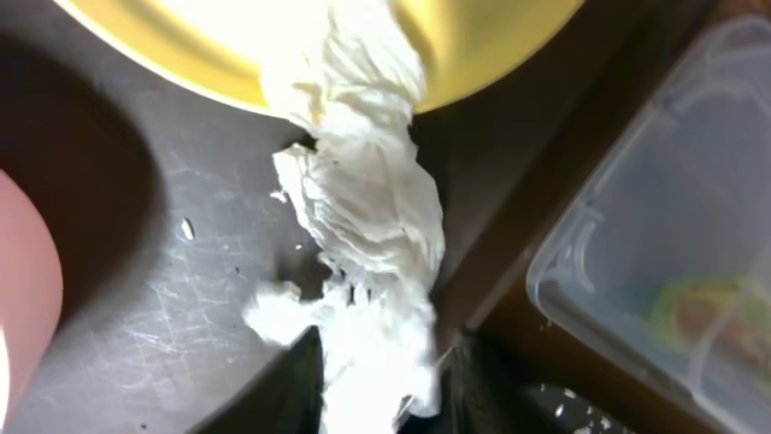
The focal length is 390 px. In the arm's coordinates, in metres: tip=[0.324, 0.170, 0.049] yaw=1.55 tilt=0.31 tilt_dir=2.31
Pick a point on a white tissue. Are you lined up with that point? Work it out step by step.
White tissue: at (343, 84)
Where the gripper would land: (360, 304)
Error right in the picture ≈ -0.003 m
Error up in the picture ≈ 0.067 m
Picture right, in the arm's axes = (cos(yaw), sin(yaw)) = (cos(1.55), sin(1.55)) = (0.021, 1.000)
Picture up, in the arm's axes = (-sin(yaw), cos(yaw)) = (-1.000, 0.021)
Move = error right × picture right + error up × picture up = -0.003 × (0.021, 1.000) + 0.067 × (-1.000, 0.021) = (-0.067, -0.002) m
Goal = tip + move = (0.324, 0.170) + (-0.067, -0.002) = (0.257, 0.168) m
Distance to move = √((-0.067)² + (-0.002)²) = 0.067 m
Lined up (within 0.02 m)? 0.067 ≥ 0.02, so no
